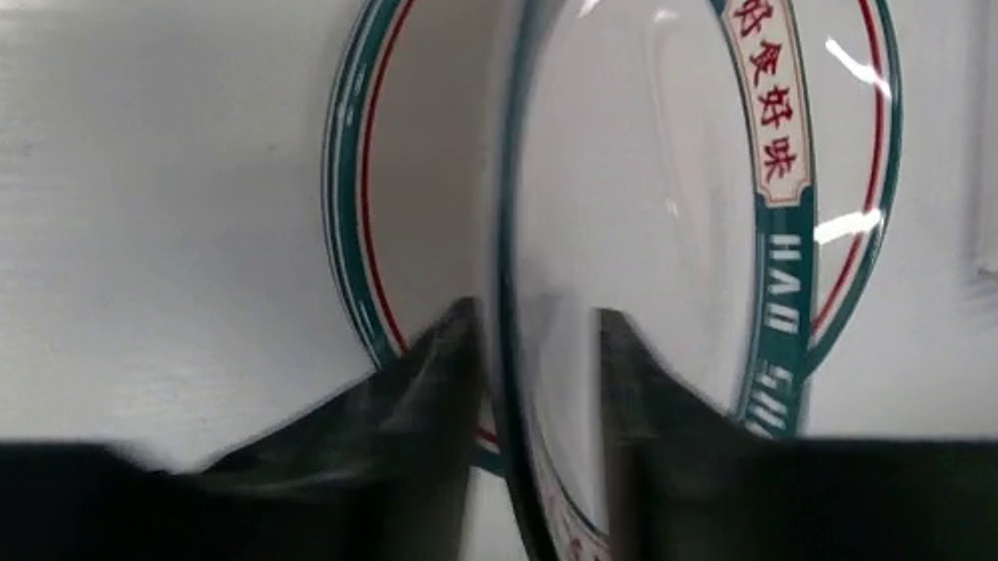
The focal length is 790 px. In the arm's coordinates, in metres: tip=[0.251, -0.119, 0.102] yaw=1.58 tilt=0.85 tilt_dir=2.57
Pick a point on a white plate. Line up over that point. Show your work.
White plate: pixel (670, 147)
Where the gripper would land: (382, 238)
Offset right in the picture ~ 0.089 m
Offset up in the picture ~ 0.023 m
Picture right, in the arm's axes = (cos(yaw), sin(yaw)) = (cos(1.58), sin(1.58)) = (-0.009, 1.000)
Picture up, in the arm's axes = (-sin(yaw), cos(yaw)) = (-1.000, -0.009)
Move = offset right * picture right + offset up * picture up = 0.089 * (-0.009, 1.000) + 0.023 * (-1.000, -0.009) = (-0.024, 0.089) m
Goal = tip + move = (0.251, -0.119) + (-0.024, 0.089) = (0.227, -0.030) m
Distance to move = sqrt((-0.024)**2 + 0.089**2) = 0.092 m
Lined up already (within 0.02 m)? 0.092 >= 0.02, so no
